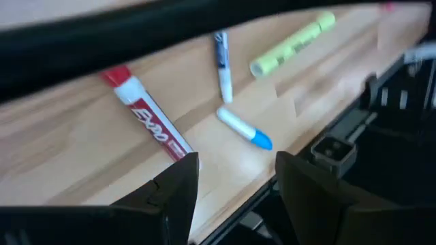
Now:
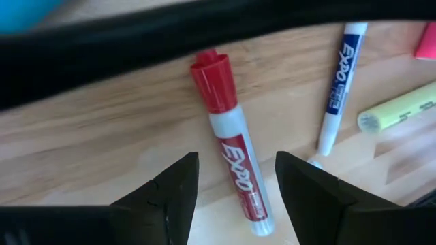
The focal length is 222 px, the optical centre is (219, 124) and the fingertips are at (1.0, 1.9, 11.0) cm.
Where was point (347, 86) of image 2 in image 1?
[225, 44]
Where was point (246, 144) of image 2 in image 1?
[149, 105]
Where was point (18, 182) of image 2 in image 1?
out of view
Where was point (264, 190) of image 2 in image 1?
[182, 139]
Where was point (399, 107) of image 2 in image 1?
[277, 52]
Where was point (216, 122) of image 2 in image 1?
[119, 93]
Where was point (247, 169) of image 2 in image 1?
[158, 123]
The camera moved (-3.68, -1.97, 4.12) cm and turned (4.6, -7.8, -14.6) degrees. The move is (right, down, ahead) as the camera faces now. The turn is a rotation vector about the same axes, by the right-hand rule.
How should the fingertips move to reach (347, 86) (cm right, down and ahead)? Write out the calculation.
In image 1: (225, 44)
Lens distortion: small
With the camera's turn undone = (225, 44) rotated by (-4.6, 7.8, 14.6) degrees = (272, 70)
Parallax in x = 272 - 347 = -75 px
Pixels from centre = 272 - 219 = 53 px
Depth = (focal length · move right - pixels from centre · move ahead) / parallax = (222 · (-3.68) - 53 · 4.12) / (-75) = (-816.96 - 218.36) / (-75) = -1035.32 / (-75) = 13.8 cm
Right of the camera = (x - centre x) · depth / focal length = (347 - 219) · 13.8 / 222 = 8.0 cm
Down from the camera = (y - centre y) · depth / focal length = (86 - 124) · 13.8 / 222 = -2.4 cm
From the fingertips = (right, down, depth) - fingertips = (8.0, -2.4, 13.8) - (1.0, 1.9, 11.0) = (7.0, -4.3, 2.8) cm
Between the fingers? no
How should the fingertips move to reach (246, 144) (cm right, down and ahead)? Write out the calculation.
In image 1: (149, 105)
Lens distortion: small
With the camera's turn undone = (149, 105) rotated by (-4.6, 7.8, 14.6) degrees = (186, 110)
Parallax in x = 186 - 246 = -60 px
Pixels from centre = 186 - 219 = -33 px
Depth = (focal length · move right - pixels from centre · move ahead) / parallax = (222 · (-3.68) - (-33) · 4.12) / (-60) = (-816.96 - (-135.96)) / (-60) = -681 / (-60) = 11.3 cm
Right of the camera = (x - centre x) · depth / focal length = (246 - 219) · 11.3 / 222 = 1.4 cm
Down from the camera = (y - centre y) · depth / focal length = (144 - 124) · 11.3 / 222 = 1.0 cm
From the fingertips = (right, down, depth) - fingertips = (1.4, 1.0, 11.3) - (1.0, 1.9, 11.0) = (0.4, -0.9, 0.3) cm
Between the fingers? maybe
